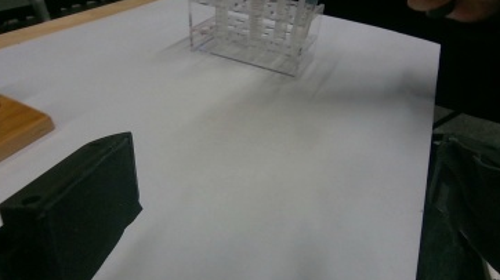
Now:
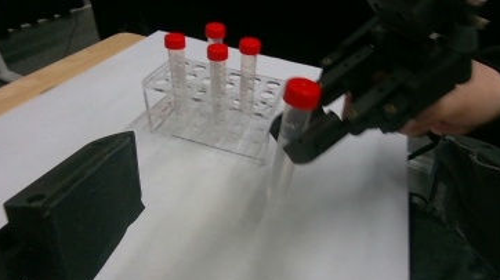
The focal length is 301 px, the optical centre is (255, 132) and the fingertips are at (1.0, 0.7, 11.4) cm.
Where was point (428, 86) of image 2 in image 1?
out of view
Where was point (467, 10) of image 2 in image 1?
out of view
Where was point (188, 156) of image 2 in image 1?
[223, 71]
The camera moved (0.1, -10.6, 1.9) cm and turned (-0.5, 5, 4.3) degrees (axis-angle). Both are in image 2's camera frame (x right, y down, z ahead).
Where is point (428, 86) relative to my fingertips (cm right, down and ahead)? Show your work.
Same point in image 1: out of view, so can't triangulate
Depth ~ 17.6 cm
Right of the camera = (x - centre x) * depth / focal length = (428 - 255) * 17.6 / 301 = 10.1 cm
Down from the camera = (y - centre y) * depth / focal length = (86 - 132) * 17.6 / 301 = -2.7 cm
From the fingertips = (right, down, depth) - fingertips = (10.1, -2.7, 17.6) - (1.0, 0.7, 11.4) = (9.1, -3.4, 6.2) cm
If I closed now, would that point be between the fingertips? no
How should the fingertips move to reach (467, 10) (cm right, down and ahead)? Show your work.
Same point in image 1: out of view, so can't triangulate
Depth ~ 14.6 cm
Right of the camera = (x - centre x) * depth / focal length = (467 - 255) * 14.6 / 301 = 10.3 cm
Down from the camera = (y - centre y) * depth / focal length = (10 - 132) * 14.6 / 301 = -5.9 cm
From the fingertips = (right, down, depth) - fingertips = (10.3, -5.9, 14.6) - (1.0, 0.7, 11.4) = (9.3, -6.6, 3.2) cm
If I closed now, would that point be between the fingertips? no
